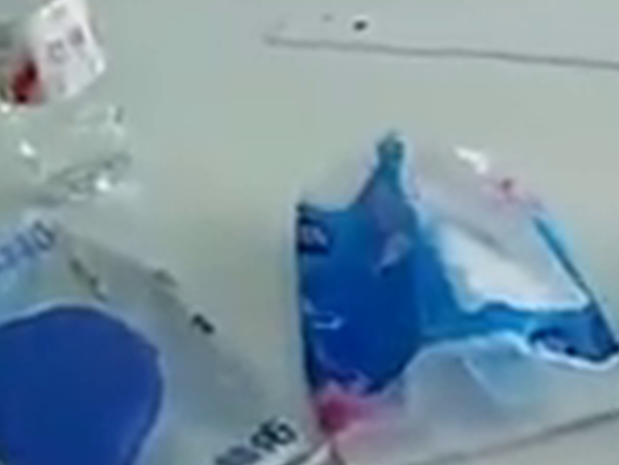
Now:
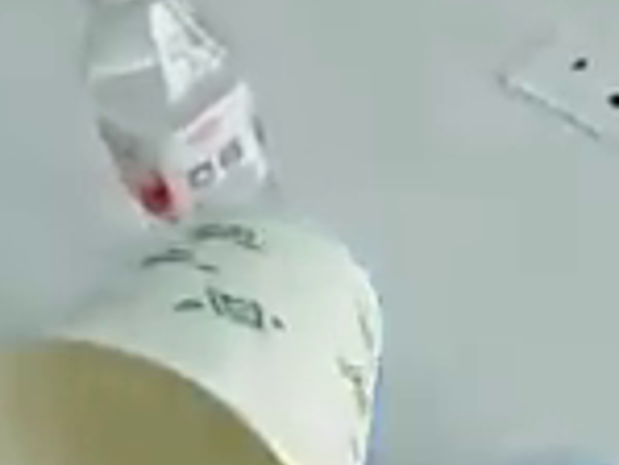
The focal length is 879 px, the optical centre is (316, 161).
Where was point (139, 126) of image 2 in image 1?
[9, 15]
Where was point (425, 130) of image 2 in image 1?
[218, 79]
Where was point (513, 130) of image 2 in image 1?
[283, 62]
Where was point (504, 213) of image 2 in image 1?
[289, 99]
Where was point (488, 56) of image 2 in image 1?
[255, 33]
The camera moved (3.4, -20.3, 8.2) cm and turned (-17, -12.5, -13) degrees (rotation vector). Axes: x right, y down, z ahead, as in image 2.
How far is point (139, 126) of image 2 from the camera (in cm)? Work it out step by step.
Match in image 1: (9, 15)
Lens distortion: too large to triangulate
Estimated depth ≈ 30.3 cm
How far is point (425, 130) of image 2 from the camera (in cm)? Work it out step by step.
Match in image 1: (218, 79)
Lens distortion: small
Without the rotation = (218, 79) rotated by (17, 12.5, 13) degrees = (464, -199)
Shift in y = -199 - 130 = -329 px
Pixels from centre = -199 - 161 = -360 px
Depth = (focal length * move down - pixels from centre * move ahead) / shift = (879 * (-20.3) - (-360) * 8.2) / (-329) = (-17843.7 - (-2952)) / (-329) = -14891.7 / (-329) = 45.3 cm
